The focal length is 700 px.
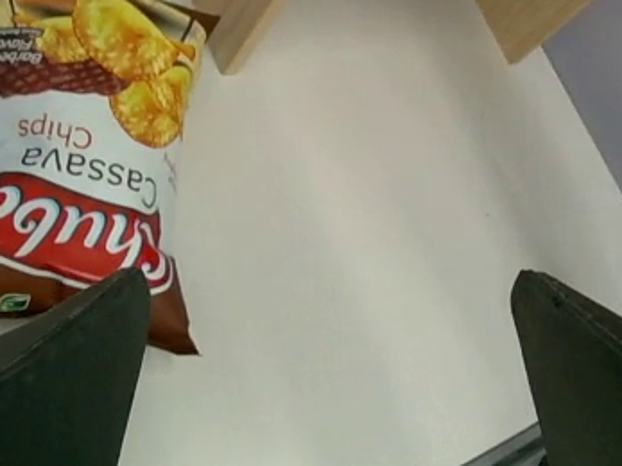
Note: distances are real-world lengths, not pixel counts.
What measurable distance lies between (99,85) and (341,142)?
0.25 meters

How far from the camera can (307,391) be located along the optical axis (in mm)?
499

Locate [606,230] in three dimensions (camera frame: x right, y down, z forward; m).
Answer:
(0.330, -0.003, 0.762)

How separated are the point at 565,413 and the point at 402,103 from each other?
1.912 feet

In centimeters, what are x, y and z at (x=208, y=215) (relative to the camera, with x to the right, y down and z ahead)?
(-7.4, -1.3, 51.8)

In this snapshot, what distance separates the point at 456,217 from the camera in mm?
648

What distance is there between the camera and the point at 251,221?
0.54m

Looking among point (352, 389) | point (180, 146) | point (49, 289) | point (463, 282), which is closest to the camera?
point (49, 289)

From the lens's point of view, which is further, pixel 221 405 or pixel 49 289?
pixel 221 405

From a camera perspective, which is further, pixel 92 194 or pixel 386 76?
pixel 386 76

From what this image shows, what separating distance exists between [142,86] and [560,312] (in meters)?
0.37

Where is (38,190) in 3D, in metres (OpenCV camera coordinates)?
(-0.148, -0.023, 0.385)

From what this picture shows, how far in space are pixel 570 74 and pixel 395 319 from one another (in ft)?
1.72

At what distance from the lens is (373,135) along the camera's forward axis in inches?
25.17

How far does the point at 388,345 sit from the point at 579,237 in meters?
0.30

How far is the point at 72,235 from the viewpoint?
15.31 inches

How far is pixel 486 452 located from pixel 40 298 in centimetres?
35.9

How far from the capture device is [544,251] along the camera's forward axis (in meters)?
0.69

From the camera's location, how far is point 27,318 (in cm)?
39.5

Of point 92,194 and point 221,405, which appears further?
point 221,405

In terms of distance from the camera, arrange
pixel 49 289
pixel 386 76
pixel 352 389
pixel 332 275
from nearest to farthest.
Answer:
pixel 49 289, pixel 352 389, pixel 332 275, pixel 386 76

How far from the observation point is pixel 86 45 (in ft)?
1.41

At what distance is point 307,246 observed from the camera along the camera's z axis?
1.804ft
